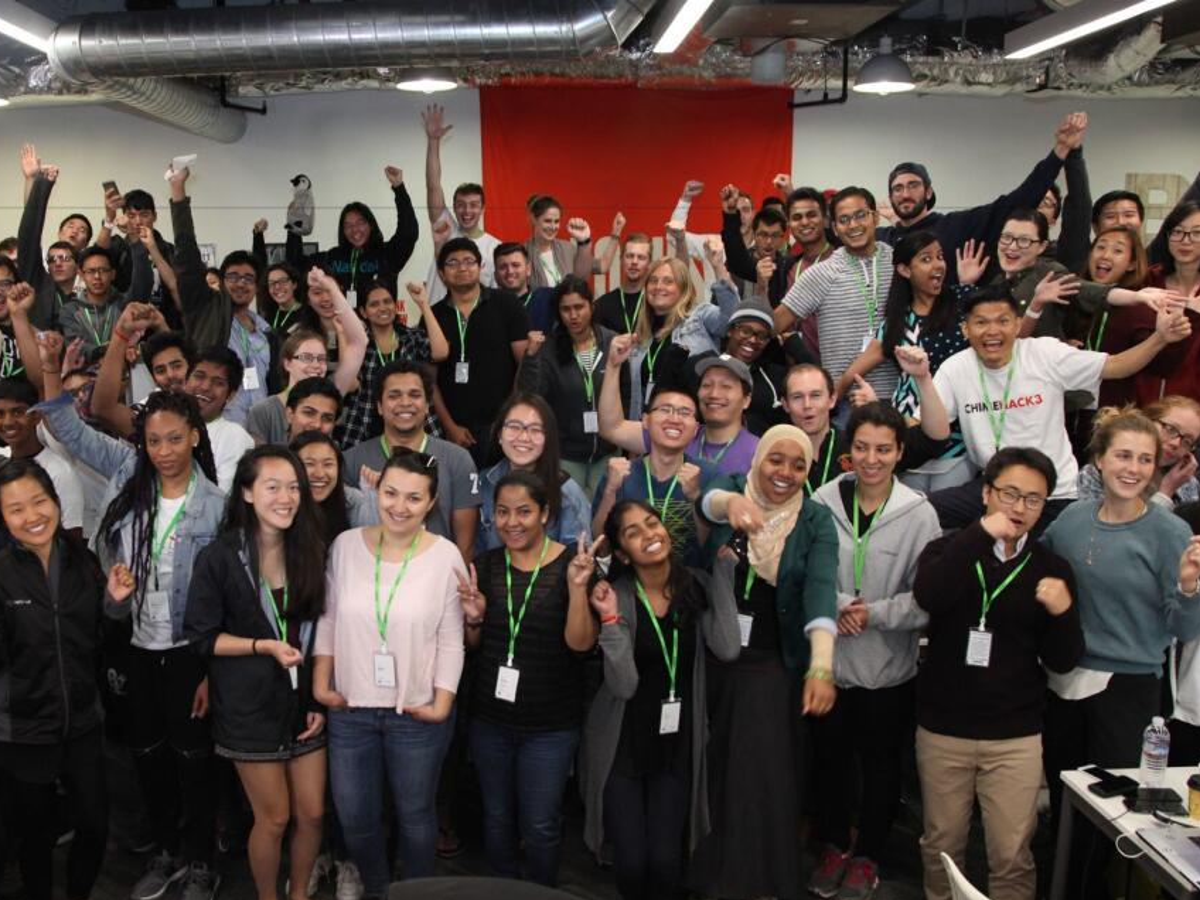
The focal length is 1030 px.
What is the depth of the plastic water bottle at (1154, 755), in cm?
278.1
